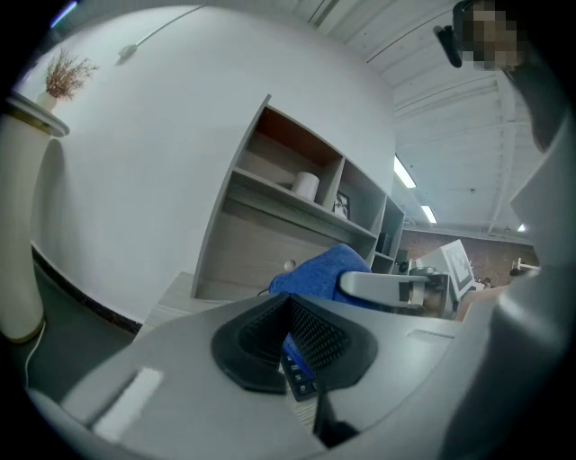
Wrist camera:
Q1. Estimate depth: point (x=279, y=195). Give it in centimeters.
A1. 39.2 cm

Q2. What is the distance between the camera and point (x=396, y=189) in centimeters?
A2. 290.5 cm

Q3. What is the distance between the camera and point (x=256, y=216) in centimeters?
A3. 46.6 cm

